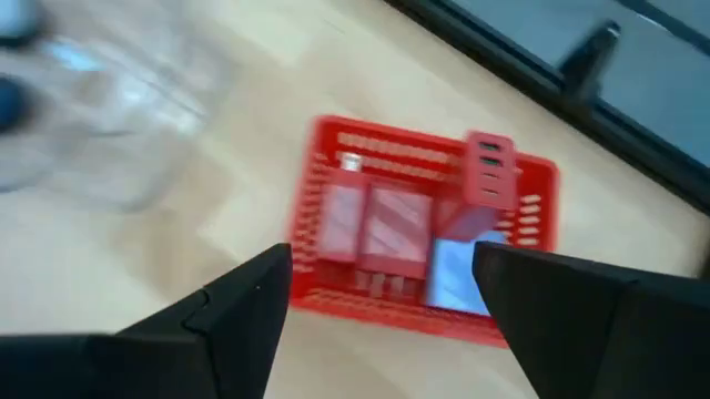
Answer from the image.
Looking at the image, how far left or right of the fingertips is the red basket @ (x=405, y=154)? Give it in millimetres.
23mm right, approximately.
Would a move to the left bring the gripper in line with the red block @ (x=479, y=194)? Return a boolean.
False
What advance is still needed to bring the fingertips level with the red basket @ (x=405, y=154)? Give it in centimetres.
Roughly 13.2cm ahead of the tips.
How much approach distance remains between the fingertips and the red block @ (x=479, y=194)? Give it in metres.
I'd say 0.078m.
